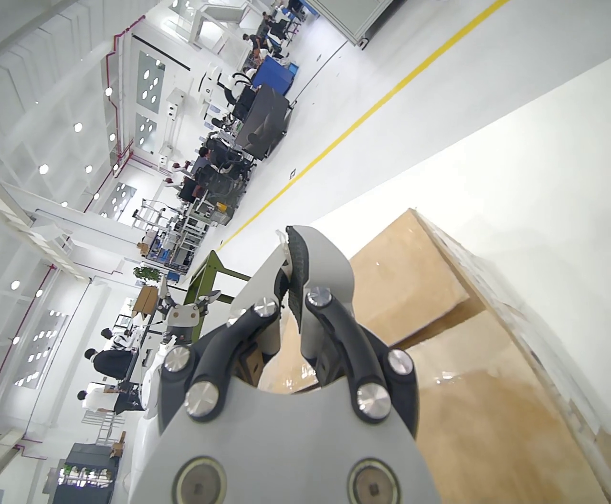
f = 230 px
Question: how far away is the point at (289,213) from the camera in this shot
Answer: 2.44 meters

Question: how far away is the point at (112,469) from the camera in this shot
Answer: 4.18 meters

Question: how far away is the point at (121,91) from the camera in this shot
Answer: 5.77 meters

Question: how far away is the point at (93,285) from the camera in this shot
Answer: 6.05 meters

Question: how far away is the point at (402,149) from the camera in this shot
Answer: 1.35 meters

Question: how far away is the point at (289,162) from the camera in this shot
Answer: 3.05 meters

